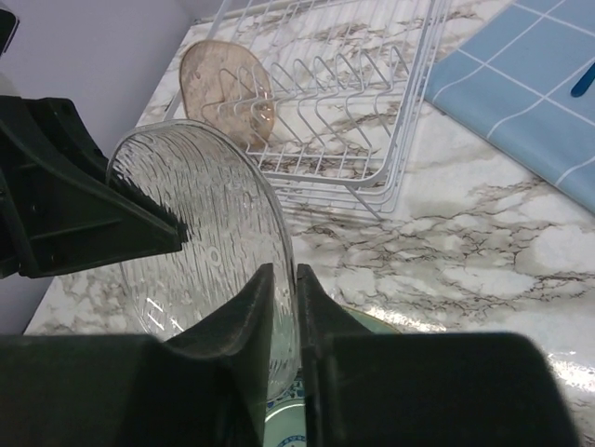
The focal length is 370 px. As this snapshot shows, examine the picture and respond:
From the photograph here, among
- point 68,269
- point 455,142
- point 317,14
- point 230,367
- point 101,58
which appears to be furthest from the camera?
point 101,58

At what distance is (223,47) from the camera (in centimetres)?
47.9

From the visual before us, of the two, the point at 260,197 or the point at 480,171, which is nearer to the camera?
the point at 260,197

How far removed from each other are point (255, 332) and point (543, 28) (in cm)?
49.4

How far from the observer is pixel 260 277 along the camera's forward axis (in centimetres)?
12.4

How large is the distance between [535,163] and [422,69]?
18.2 centimetres

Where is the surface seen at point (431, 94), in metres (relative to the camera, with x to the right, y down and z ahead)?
(0.155, -0.153, 0.426)

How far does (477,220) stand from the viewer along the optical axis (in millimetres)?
356

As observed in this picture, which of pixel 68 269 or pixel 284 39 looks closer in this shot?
pixel 68 269

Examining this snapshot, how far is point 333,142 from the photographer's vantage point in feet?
1.56

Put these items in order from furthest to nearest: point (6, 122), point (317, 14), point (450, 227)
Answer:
point (317, 14) → point (450, 227) → point (6, 122)

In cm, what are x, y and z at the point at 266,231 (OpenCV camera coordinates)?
(-1.6, 0.3, 17.1)

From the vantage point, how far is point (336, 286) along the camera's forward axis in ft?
1.29

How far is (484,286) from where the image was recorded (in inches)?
12.97

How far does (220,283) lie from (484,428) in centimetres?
18.7

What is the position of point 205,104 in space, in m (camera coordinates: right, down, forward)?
(-0.122, -0.156, 0.471)

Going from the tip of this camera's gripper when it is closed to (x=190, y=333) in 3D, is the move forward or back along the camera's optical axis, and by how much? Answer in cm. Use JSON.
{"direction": "back", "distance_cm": 6.9}

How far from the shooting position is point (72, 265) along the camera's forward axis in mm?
211

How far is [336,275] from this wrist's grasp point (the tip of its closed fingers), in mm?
256

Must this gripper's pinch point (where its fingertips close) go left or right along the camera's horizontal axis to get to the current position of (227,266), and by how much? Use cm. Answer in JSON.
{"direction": "left", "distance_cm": 3.4}

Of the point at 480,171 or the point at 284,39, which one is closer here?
the point at 480,171

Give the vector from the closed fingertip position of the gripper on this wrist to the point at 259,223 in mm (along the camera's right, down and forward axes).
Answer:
(-13, -20, 23)

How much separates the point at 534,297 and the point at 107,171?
34.2 cm

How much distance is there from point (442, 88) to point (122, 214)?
1.228 ft

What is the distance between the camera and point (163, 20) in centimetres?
76.2

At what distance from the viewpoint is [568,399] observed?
273mm

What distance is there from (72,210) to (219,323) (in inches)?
6.55
